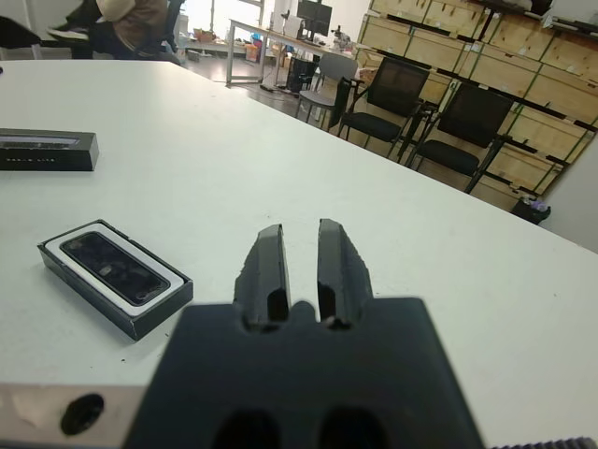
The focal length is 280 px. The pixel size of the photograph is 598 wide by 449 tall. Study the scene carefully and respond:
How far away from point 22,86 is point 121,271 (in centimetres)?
55.4

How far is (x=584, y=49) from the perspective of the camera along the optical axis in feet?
5.661

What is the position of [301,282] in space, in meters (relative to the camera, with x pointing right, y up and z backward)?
(-0.007, -0.041, -0.268)

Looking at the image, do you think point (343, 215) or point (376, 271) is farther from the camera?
point (343, 215)

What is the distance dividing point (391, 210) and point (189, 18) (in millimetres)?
4525

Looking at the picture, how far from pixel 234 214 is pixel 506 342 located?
0.317 m

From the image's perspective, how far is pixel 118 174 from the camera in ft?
1.094

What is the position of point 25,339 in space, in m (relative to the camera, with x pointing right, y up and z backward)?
(-0.180, -0.063, -0.170)

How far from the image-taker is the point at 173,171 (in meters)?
0.368

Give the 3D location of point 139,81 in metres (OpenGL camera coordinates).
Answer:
(-0.394, 0.368, -0.640)

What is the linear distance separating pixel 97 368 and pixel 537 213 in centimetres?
264.4

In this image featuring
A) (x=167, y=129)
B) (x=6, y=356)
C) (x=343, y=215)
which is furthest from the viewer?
(x=167, y=129)

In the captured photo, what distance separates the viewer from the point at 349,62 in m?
2.119

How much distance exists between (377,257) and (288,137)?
0.368 m

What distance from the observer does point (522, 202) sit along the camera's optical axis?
213.3 cm

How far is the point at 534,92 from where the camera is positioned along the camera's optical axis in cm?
192.9

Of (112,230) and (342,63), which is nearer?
(112,230)

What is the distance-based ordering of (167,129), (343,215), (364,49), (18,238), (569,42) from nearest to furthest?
1. (18,238)
2. (343,215)
3. (167,129)
4. (569,42)
5. (364,49)

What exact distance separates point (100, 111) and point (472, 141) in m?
2.318

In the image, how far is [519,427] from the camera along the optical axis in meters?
0.205

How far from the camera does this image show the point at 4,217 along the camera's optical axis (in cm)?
24.0

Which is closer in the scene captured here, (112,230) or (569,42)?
(112,230)

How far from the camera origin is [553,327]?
0.307 m
